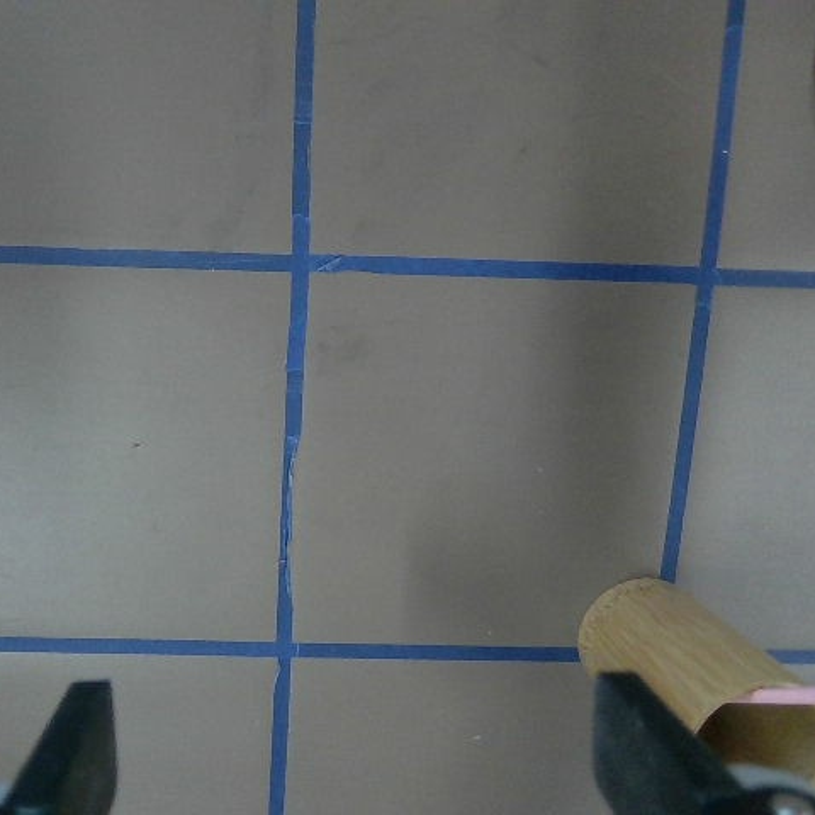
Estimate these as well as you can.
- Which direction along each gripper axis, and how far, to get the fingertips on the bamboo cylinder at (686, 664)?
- Move 18.9 centimetres to the right, 10.0 centimetres down and 23.3 centimetres forward.
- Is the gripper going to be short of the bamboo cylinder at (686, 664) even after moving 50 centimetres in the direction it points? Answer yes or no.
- No
